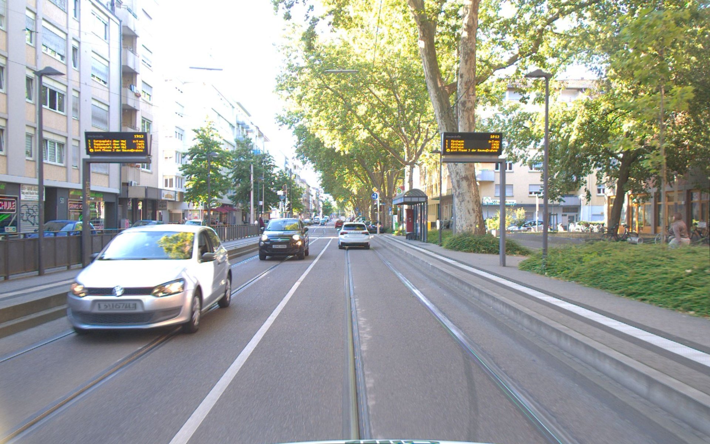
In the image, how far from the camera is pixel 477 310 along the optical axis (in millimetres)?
10017

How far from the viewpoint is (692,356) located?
526cm

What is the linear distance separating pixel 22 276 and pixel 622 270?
510 inches

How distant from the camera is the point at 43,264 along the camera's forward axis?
13.8 metres

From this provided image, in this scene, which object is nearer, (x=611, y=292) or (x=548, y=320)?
(x=548, y=320)

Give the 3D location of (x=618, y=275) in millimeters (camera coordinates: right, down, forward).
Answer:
(4564, 955, 10572)

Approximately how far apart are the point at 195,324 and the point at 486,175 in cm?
6410

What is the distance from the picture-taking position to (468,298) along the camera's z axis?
1091cm

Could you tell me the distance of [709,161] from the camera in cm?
3122

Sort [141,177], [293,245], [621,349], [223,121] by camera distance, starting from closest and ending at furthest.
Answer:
1. [621,349]
2. [293,245]
3. [141,177]
4. [223,121]

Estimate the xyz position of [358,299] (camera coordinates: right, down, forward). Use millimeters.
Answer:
(-41, 1516, 11711)

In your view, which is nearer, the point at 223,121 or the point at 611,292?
the point at 611,292

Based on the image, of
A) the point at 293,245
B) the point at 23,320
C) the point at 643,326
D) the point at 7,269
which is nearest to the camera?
the point at 643,326

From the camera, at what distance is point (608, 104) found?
30.0 m

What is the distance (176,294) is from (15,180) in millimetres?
25277

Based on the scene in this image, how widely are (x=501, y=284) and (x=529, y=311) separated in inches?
133

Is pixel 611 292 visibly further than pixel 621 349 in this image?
Yes

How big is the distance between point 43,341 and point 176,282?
1.80 metres

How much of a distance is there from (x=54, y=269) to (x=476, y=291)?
10.2 m

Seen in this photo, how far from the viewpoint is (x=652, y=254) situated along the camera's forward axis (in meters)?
10.3

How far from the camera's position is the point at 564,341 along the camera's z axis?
6614mm

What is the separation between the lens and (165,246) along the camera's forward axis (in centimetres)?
1009

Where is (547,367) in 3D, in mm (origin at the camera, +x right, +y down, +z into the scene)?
(1943, 1475, 6206)
